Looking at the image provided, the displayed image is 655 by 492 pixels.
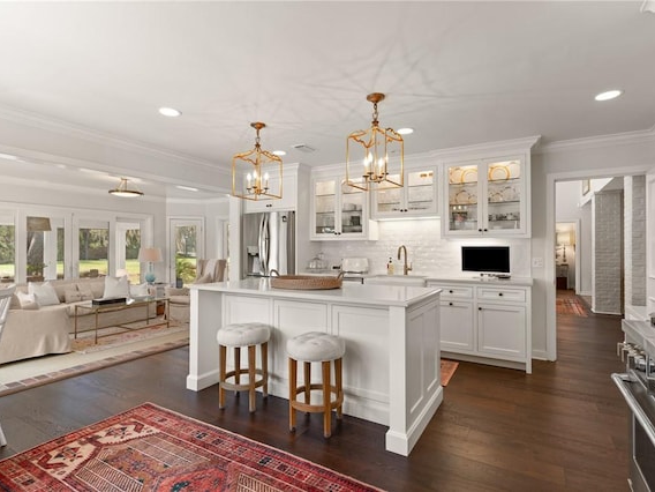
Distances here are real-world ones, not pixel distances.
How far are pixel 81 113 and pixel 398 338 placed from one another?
336cm

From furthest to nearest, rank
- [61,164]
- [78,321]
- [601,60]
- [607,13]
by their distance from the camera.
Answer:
1. [78,321]
2. [61,164]
3. [601,60]
4. [607,13]

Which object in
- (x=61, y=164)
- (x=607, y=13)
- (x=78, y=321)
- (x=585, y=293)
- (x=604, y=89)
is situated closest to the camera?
(x=607, y=13)

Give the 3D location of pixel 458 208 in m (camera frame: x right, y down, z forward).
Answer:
(1.61, -0.46, 4.48)

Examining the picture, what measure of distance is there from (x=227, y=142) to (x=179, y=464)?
10.5 feet

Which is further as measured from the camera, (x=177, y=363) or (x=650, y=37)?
(x=177, y=363)

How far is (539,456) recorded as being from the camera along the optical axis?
2.28m

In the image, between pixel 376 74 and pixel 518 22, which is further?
pixel 376 74

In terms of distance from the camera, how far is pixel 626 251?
6291mm

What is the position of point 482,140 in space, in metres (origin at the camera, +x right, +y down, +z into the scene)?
(1.73, -1.18, 4.07)

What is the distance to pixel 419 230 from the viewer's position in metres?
5.07

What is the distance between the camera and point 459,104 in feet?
10.1

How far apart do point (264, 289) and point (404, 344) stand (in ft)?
4.29

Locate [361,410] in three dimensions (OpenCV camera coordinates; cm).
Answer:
(26, 125, 279)

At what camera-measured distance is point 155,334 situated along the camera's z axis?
5446 millimetres

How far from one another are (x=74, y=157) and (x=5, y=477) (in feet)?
9.18

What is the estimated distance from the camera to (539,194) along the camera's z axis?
431 centimetres

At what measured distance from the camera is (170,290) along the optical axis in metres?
6.83

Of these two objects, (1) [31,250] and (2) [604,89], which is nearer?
(2) [604,89]

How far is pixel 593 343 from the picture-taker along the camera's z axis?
4.93m

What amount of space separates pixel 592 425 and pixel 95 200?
877cm

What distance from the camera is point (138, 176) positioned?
168 inches

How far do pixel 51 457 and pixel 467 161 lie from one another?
459 centimetres
